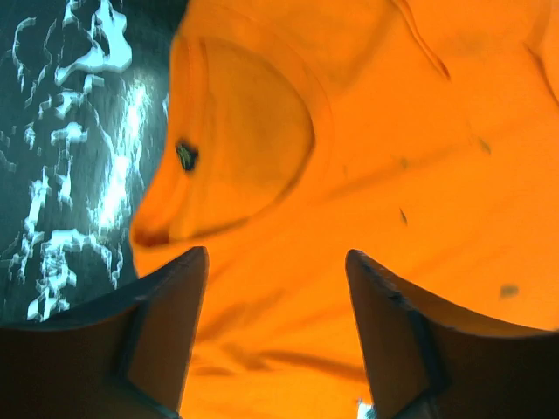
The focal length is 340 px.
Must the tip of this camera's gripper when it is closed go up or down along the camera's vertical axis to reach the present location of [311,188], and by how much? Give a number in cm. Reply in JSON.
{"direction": "up", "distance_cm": 3.7}

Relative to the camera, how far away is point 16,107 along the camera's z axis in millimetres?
208

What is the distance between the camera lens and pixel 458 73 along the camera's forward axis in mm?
236

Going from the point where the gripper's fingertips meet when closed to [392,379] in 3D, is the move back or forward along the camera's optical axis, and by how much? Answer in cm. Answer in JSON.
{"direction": "back", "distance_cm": 5.9}

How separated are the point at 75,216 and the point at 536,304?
0.419 meters

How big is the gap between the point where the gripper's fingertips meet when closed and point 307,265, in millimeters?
132

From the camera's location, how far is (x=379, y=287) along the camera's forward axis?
10.2cm

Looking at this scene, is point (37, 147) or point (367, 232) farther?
point (367, 232)

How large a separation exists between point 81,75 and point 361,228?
8.66 inches

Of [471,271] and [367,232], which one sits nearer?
[367,232]

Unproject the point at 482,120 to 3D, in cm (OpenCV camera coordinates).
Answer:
(15.1, -6.9, 25.2)

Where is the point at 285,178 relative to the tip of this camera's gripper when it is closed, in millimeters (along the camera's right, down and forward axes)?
(5, -44, 98)

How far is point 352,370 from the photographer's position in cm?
32.7

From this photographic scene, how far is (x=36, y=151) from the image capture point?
0.717ft

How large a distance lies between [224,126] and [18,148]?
132 mm

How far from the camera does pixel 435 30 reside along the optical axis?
0.223 metres

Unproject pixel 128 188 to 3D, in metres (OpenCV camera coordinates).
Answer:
(-0.106, -0.017, 0.236)

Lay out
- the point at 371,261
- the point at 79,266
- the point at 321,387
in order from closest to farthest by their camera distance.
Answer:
the point at 371,261
the point at 79,266
the point at 321,387

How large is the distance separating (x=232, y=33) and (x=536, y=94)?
0.730 ft

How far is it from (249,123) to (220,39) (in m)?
0.053

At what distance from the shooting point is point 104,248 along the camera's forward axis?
25.0 centimetres

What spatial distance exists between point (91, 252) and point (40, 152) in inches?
3.03

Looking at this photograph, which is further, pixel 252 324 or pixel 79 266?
pixel 252 324

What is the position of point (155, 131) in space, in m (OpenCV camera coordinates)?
(-0.083, -0.054, 0.225)

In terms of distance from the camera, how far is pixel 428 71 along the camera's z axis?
23.3 centimetres

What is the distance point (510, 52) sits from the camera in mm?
233

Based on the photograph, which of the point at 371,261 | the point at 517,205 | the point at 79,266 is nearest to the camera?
the point at 371,261
